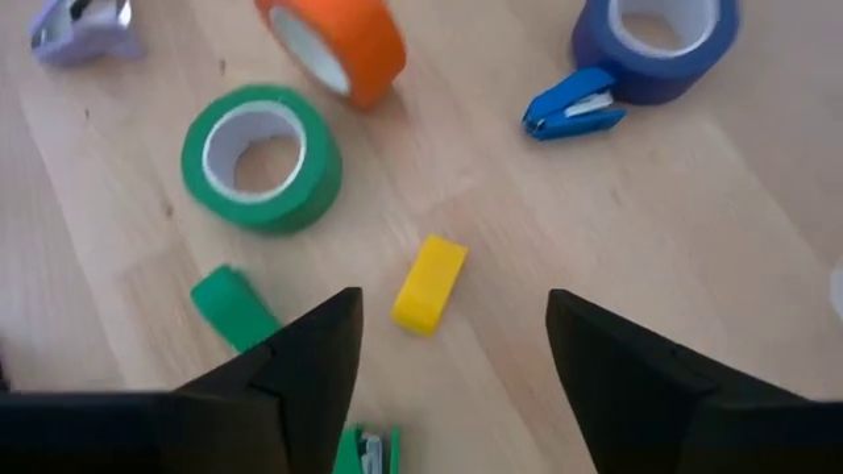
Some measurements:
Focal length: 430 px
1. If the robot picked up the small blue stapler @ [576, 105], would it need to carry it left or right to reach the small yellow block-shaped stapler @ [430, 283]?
left
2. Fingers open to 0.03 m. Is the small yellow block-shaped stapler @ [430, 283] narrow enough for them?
yes
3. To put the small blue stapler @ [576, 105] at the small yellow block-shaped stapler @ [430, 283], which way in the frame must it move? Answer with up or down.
down
